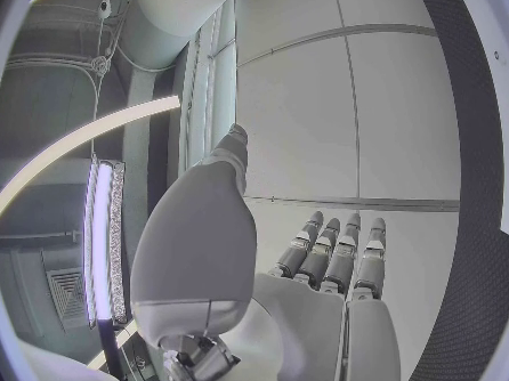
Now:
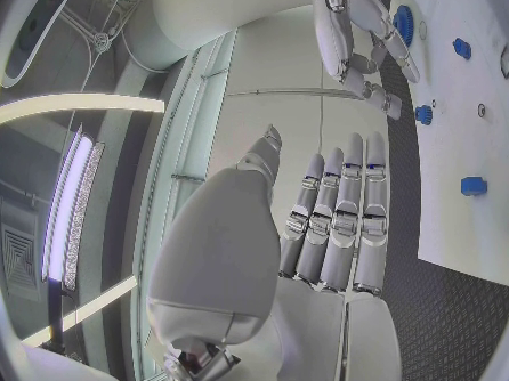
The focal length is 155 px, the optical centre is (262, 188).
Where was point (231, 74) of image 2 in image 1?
[238, 43]
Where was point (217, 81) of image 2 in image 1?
[226, 56]
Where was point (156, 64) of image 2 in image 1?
[161, 62]
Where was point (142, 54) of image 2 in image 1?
[143, 58]
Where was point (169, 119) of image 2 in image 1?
[187, 111]
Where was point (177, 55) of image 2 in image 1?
[179, 45]
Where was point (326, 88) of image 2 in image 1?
[348, 25]
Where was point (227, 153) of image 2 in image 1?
[254, 125]
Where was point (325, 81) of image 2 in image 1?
[345, 18]
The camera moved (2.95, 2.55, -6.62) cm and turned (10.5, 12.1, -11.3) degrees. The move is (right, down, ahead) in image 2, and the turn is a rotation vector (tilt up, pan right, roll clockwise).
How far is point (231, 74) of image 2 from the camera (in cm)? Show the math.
In image 1: (238, 43)
Lens distortion: too large to triangulate
Estimated depth ≈ 119.3 cm
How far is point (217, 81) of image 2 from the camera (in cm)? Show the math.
In image 1: (226, 56)
Lens distortion: too large to triangulate
Estimated depth ≈ 167.9 cm
